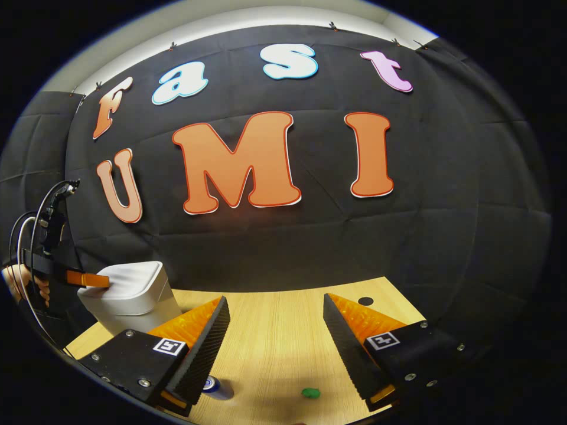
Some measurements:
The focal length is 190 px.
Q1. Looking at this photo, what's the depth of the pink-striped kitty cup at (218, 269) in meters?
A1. not in view

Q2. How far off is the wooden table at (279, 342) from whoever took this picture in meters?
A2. roughly 0.366 m

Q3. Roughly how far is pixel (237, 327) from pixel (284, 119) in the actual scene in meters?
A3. roughly 0.667 m

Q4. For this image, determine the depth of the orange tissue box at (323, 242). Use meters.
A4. can't see any orange tissue box

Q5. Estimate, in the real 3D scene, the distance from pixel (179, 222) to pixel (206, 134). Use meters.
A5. roughly 0.321 m

